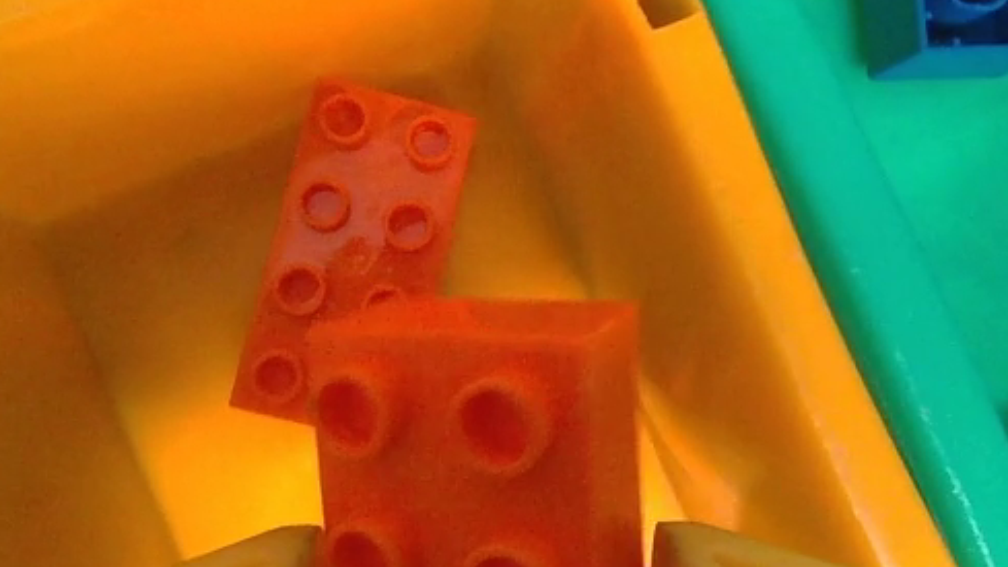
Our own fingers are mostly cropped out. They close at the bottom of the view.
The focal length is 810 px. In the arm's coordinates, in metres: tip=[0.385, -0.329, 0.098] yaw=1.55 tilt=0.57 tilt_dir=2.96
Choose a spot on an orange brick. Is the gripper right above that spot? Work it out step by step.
Orange brick: at (479, 436)
Spot straight below the gripper: (490, 561)
Offset right in the picture ≈ -0.003 m
Offset up in the picture ≈ 0.016 m
Picture right, in the arm's axes = (cos(yaw), sin(yaw)) = (cos(1.55), sin(1.55)) = (0.021, 1.000)
Picture up, in the arm's axes = (-sin(yaw), cos(yaw)) = (-1.000, 0.021)
Move = offset right × picture right + offset up × picture up = -0.003 × (0.021, 1.000) + 0.016 × (-1.000, 0.021) = (-0.016, -0.003) m
New position = tip + move = (0.385, -0.329) + (-0.016, -0.003) = (0.369, -0.332) m
Length of the move = √((-0.016)² + (-0.003)²) = 0.016 m
Lined up (within 0.02 m)? 0.016 < 0.02, so yes
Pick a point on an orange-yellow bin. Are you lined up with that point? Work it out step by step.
Orange-yellow bin: at (52, 120)
Spot straight below the gripper: (490, 561)
Offset right in the picture ≈ -0.060 m
Offset up in the picture ≈ 0.059 m
Picture right, in the arm's axes = (cos(yaw), sin(yaw)) = (cos(1.55), sin(1.55)) = (0.021, 1.000)
Picture up, in the arm's axes = (-sin(yaw), cos(yaw)) = (-1.000, 0.021)
Move = offset right × picture right + offset up × picture up = -0.060 × (0.021, 1.000) + 0.059 × (-1.000, 0.021) = (-0.060, -0.059) m
New position = tip + move = (0.385, -0.329) + (-0.060, -0.059) = (0.325, -0.388) m
Length of the move = √((-0.060)² + (-0.059)²) = 0.084 m
Lined up (within 0.02 m)? 0.084 ≥ 0.02, so no
